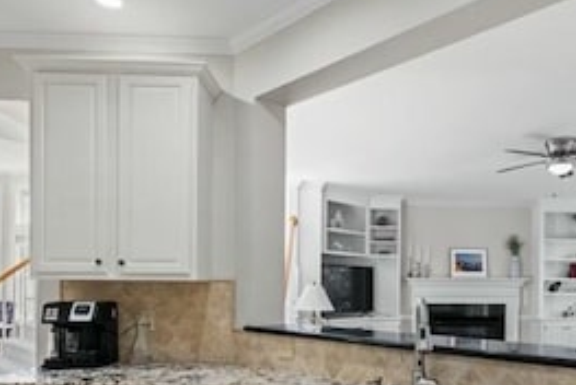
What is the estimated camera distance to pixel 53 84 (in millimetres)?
3301

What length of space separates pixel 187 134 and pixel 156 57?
58 centimetres

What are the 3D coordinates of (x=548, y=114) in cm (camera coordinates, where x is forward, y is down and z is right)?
(452, -59, 202)

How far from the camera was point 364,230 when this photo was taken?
26.6 ft

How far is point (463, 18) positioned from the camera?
7.67ft

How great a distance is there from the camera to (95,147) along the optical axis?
3245 millimetres

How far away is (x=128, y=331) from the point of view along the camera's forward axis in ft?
11.5

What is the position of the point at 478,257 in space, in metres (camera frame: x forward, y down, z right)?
(8.50, 0.96, 2.85)

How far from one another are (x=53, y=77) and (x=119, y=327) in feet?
4.44

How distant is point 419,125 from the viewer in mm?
4912

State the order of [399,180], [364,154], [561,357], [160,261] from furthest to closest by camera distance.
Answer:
[399,180] > [364,154] > [160,261] > [561,357]

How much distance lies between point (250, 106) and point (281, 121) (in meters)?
0.19

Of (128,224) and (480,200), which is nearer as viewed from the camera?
(128,224)

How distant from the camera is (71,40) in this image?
3.65 meters

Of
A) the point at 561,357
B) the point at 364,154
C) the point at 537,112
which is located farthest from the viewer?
the point at 364,154

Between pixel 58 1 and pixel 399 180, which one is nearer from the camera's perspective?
pixel 58 1

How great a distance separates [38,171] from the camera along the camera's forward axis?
128 inches

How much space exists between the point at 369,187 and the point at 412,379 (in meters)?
5.69

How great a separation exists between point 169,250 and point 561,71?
2552mm

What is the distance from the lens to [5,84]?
369 centimetres

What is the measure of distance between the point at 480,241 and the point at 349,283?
2.28 meters

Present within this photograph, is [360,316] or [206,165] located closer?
[206,165]

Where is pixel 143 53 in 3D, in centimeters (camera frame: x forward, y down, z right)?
(362, -73, -77)
